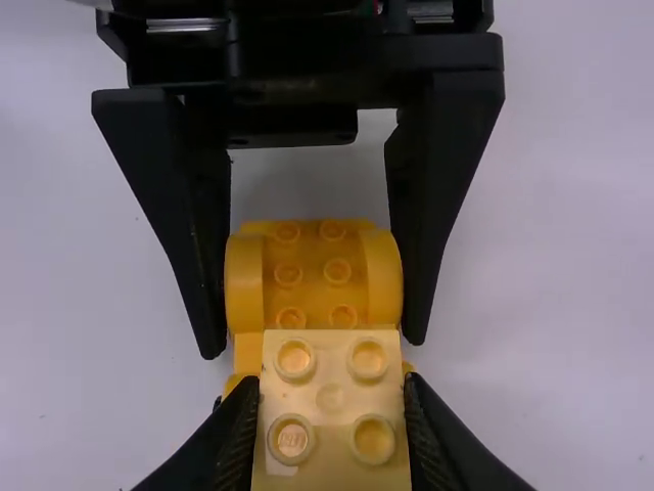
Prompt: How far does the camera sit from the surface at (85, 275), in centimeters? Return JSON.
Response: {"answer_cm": 15.8}

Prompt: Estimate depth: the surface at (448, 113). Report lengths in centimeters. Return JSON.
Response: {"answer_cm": 10.1}

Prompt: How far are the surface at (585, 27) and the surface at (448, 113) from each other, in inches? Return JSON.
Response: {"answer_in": 8.6}

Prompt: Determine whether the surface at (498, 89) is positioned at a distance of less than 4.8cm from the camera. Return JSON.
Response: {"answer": false}

